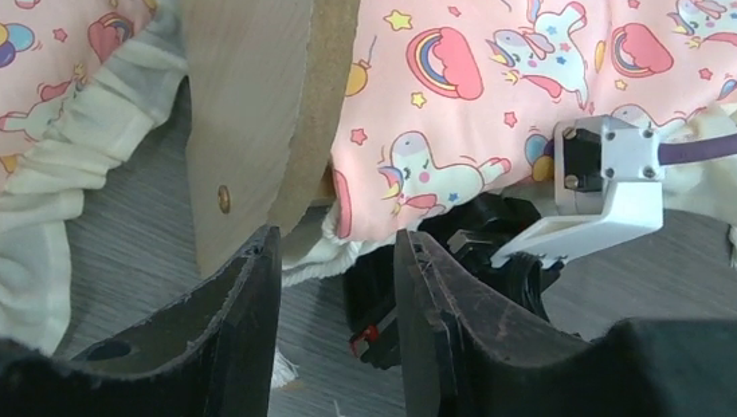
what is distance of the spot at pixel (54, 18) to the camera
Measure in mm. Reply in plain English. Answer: Roughly 265 millimetres.
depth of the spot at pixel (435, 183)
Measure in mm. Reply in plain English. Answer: 227 millimetres, roughly.
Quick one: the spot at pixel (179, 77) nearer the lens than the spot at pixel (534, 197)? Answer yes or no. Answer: No.
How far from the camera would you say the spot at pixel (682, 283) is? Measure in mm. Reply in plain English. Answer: 459 millimetres or so.
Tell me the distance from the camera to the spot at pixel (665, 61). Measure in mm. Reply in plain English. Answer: Estimated at 287 millimetres.
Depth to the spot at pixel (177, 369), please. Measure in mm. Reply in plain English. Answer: Maybe 60 millimetres.
